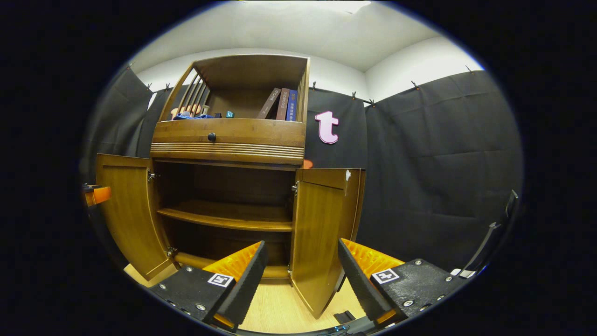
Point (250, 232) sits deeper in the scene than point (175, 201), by 10.9 inches.
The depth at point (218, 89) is 29.8 inches.
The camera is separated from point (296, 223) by 17.8 inches.
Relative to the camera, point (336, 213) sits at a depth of 8.8 inches.
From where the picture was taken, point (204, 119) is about 15.6 inches away.
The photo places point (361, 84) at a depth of 77.1 inches.
